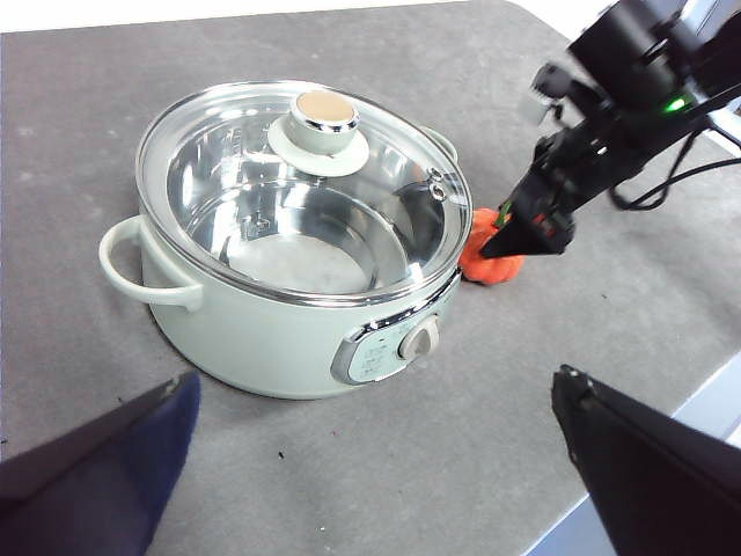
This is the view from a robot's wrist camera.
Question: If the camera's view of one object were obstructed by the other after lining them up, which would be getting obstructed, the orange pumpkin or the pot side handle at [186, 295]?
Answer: the orange pumpkin

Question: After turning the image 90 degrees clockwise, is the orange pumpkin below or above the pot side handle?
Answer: below

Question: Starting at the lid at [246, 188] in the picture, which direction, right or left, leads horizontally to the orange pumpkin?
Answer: right

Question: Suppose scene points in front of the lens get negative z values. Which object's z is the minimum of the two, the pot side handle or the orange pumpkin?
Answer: the orange pumpkin

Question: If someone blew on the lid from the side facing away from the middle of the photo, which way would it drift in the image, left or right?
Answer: right

